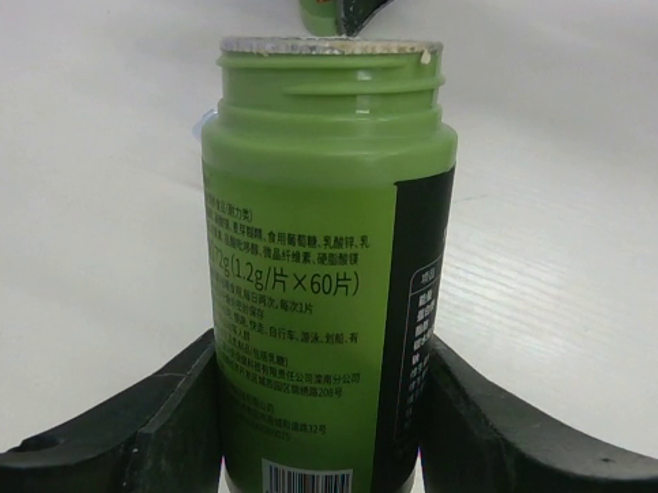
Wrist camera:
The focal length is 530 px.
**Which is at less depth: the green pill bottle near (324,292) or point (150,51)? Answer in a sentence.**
Between the green pill bottle near (324,292) and point (150,51), the one closer to the camera is the green pill bottle near (324,292).

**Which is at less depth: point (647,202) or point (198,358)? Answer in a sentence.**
Between point (647,202) and point (198,358), the one closer to the camera is point (198,358).

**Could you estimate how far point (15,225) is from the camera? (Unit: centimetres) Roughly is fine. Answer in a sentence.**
From where the picture was taken, point (15,225) is about 35 centimetres away.

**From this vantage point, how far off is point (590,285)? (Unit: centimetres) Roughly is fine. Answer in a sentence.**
The scene depth at point (590,285) is 33 centimetres.

